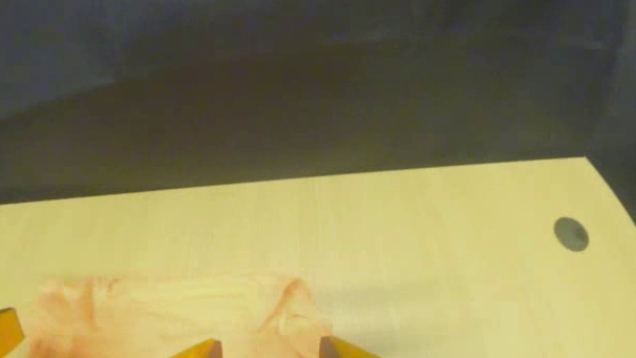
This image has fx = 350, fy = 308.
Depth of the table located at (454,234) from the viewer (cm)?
34.7 cm
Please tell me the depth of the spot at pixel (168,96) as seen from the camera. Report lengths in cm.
33.3 cm
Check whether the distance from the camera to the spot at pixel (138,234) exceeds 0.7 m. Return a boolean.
false
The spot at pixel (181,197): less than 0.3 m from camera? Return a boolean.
false
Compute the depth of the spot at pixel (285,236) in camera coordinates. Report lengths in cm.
35.8 cm
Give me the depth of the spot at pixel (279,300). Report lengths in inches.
11.5 in
